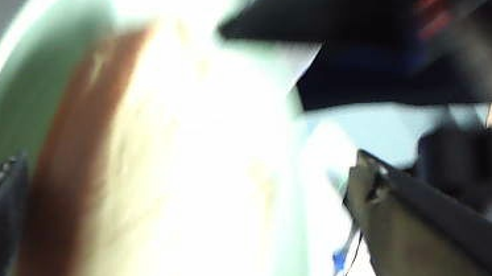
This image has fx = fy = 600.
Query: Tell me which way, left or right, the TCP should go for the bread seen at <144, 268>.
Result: Left
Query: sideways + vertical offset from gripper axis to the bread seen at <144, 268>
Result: 1.2 cm to the left; 2.5 cm down
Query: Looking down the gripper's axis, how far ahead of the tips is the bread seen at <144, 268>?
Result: About 0.7 cm
